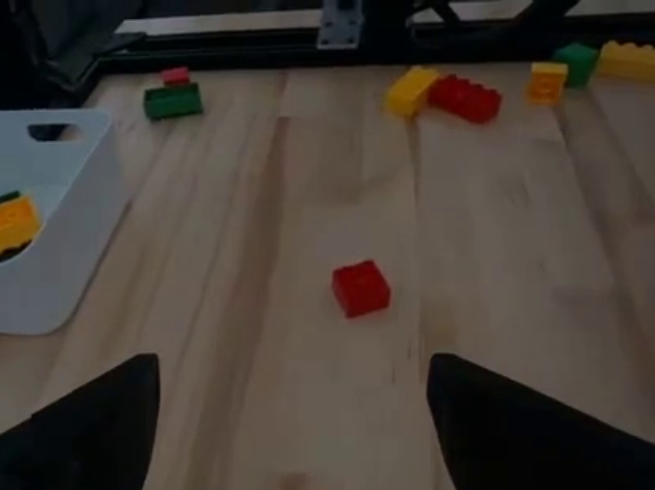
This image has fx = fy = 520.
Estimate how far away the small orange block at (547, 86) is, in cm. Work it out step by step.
Actual span ≈ 3.8 cm
Edges: (547, 63), (547, 103)
Span in pixels = 103 − 63 = 40 px
Distance from the camera = focal length × actual span / span in pixels = 520 × 3.8 / 40 = 49.4 cm
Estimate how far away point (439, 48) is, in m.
0.606
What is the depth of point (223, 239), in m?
0.441
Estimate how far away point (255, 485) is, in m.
0.295
